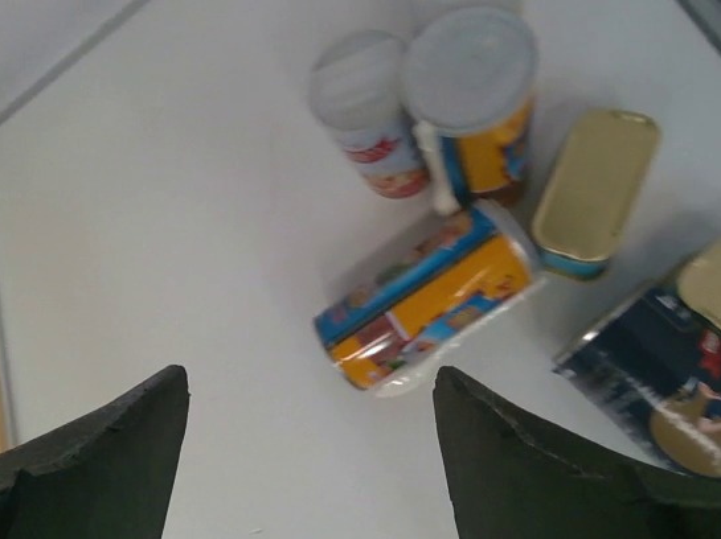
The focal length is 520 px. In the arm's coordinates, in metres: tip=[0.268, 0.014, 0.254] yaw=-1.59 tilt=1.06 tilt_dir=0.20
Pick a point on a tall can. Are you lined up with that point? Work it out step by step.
Tall can: at (468, 69)
Where the gripper would land if it went straight down: (435, 377)
Gap right in the picture ~ 0.041 m
Gap up in the picture ~ 0.153 m
Picture right, in the arm's axes = (cos(yaw), sin(yaw)) = (cos(-1.59), sin(-1.59)) = (-0.019, -1.000)
Picture up, in the arm's axes = (-sin(yaw), cos(yaw)) = (1.000, -0.019)
Move = gap right * picture right + gap up * picture up = 0.041 * (-0.019, -1.000) + 0.153 * (1.000, -0.019) = (0.152, -0.044) m
New position = tip + move = (0.268, 0.014) + (0.152, -0.044) = (0.420, -0.030) m
Distance to move = sqrt(0.152**2 + (-0.044)**2) = 0.158 m
Lined up (within 0.02 m)? 0.158 >= 0.02, so no
